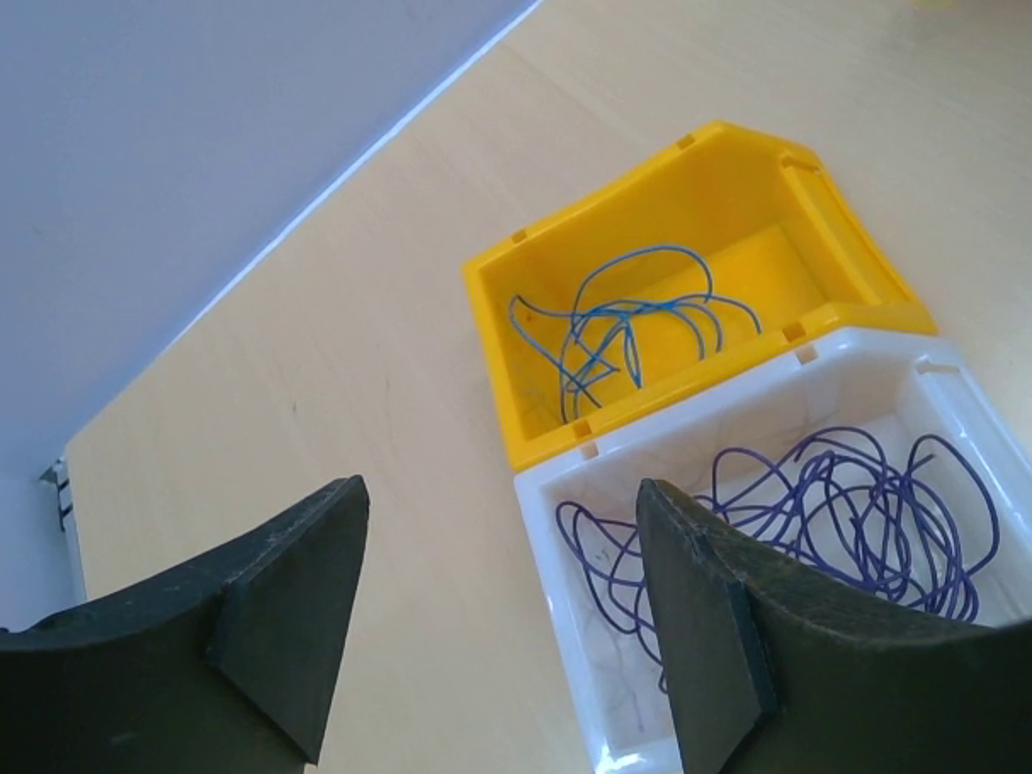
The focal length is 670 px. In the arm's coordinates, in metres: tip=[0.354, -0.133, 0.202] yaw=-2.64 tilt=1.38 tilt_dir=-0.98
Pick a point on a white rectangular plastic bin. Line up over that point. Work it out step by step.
White rectangular plastic bin: at (901, 387)
Spot straight below the gripper: (698, 622)
Gap right in the image ≈ 0.101 m
Gap up in the image ≈ 0.078 m
Image right, in the arm's axes = (cos(yaw), sin(yaw)) = (cos(-2.64), sin(-2.64)) = (-0.877, -0.481)
Image up, in the arm's axes = (-sin(yaw), cos(yaw)) = (0.481, -0.877)
Move = gap right * image right + gap up * image up = 0.101 * (-0.877, -0.481) + 0.078 * (0.481, -0.877) = (-0.051, -0.117) m
New position = tip + move = (0.354, -0.133) + (-0.051, -0.117) = (0.303, -0.250) m
Length of the move = sqrt((-0.051)^2 + (-0.117)^2) = 0.128 m
Lined up to begin with (within 0.02 m)? 0.128 >= 0.02, so no
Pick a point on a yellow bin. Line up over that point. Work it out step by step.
Yellow bin: at (743, 196)
Spot straight below the gripper: (698, 622)
Gap right in the image ≈ 0.057 m
Gap up in the image ≈ 0.194 m
Image right, in the arm's axes = (cos(yaw), sin(yaw)) = (cos(-2.64), sin(-2.64)) = (-0.877, -0.481)
Image up, in the arm's axes = (-sin(yaw), cos(yaw)) = (0.481, -0.877)
Move = gap right * image right + gap up * image up = 0.057 * (-0.877, -0.481) + 0.194 * (0.481, -0.877) = (0.043, -0.198) m
New position = tip + move = (0.354, -0.133) + (0.043, -0.198) = (0.397, -0.331) m
Length of the move = sqrt(0.043^2 + (-0.198)^2) = 0.203 m
Lined up to begin with (within 0.02 m)? 0.203 >= 0.02, so no
